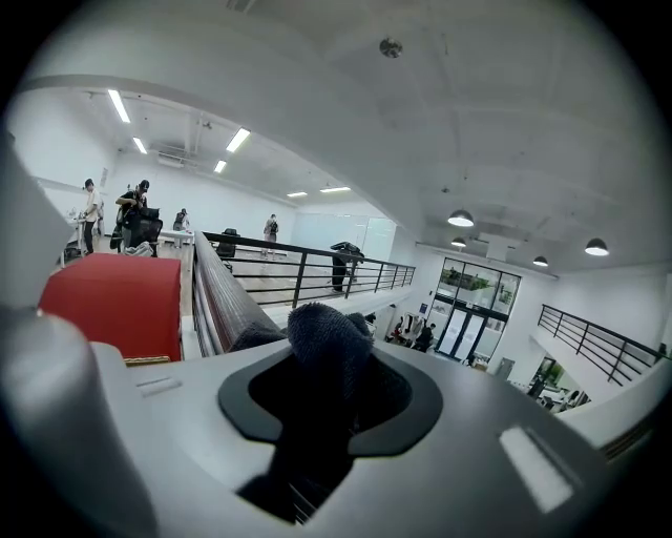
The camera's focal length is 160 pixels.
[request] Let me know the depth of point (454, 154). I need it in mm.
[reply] Somewhere near 2248mm.
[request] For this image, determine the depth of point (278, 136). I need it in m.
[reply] 1.30m or so.
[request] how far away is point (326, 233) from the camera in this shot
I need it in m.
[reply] Maybe 5.96m.
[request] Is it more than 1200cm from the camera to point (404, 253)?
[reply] No
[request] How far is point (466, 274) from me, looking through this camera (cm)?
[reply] Its depth is about 532cm.
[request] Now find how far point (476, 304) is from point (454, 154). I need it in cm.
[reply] About 575cm apart.
